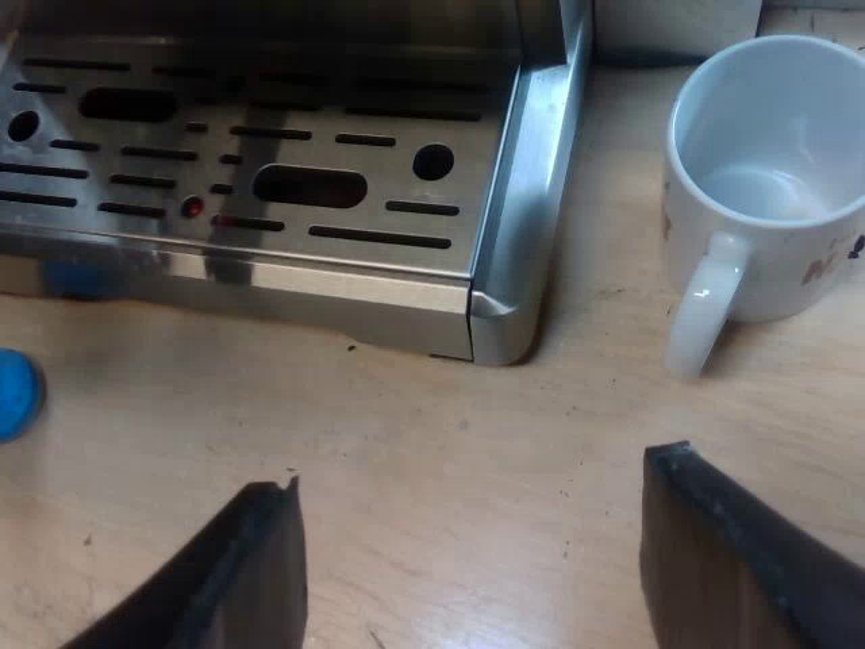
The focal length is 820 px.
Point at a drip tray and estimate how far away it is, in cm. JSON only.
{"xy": [270, 176], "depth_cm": 39.1}
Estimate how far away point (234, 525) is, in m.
0.10
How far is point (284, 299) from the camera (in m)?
0.38
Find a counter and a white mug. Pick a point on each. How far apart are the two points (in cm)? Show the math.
Counter: pixel (406, 446), depth ≈ 38.8 cm
White mug: pixel (757, 189), depth ≈ 39.0 cm
Offset across the image ≈ 20.4 cm
Depth offset = 39.0 - 38.8 = 0.2 cm
Straight-line distance = √(offset across the image² + depth offset²) = √(20.4² + 0.2²) = 20.4 cm
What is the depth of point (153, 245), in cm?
38.8
